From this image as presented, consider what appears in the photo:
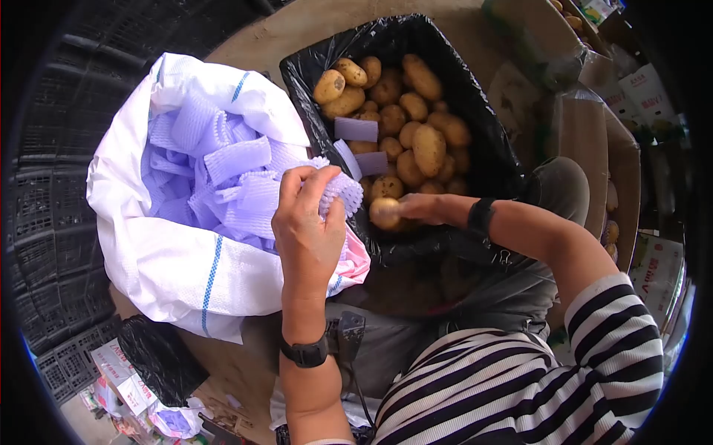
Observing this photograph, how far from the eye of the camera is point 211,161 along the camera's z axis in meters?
0.265

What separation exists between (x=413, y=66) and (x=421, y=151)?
0.730 feet

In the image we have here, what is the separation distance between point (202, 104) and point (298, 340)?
32.1 centimetres

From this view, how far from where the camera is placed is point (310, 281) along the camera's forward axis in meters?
0.202

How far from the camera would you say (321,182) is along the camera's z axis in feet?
0.667

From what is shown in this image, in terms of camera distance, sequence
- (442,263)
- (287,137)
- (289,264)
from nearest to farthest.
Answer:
(289,264) → (287,137) → (442,263)

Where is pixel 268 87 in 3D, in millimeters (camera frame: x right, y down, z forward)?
(-132, -220, 287)

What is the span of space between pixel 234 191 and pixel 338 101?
0.312m

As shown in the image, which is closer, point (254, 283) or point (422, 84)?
point (254, 283)

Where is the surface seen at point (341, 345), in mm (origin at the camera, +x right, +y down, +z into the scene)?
(-14, 139, 244)

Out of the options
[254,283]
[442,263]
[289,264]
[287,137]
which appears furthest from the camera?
[442,263]

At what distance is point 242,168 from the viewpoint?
31.3 centimetres

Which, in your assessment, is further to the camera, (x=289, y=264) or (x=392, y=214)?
(x=392, y=214)

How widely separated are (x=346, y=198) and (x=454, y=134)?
1.040 feet

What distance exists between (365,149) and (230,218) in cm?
33.9

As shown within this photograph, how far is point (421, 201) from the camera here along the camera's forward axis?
1.179 ft

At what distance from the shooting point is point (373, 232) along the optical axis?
441 millimetres

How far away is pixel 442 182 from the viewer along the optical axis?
477 millimetres

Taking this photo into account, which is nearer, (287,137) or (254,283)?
(254,283)

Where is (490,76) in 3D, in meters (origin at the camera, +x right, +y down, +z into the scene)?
(0.508, -0.564, 0.586)

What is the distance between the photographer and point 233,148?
0.908 ft

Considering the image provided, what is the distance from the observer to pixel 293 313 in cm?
21.3

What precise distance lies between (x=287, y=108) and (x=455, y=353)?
1.453ft
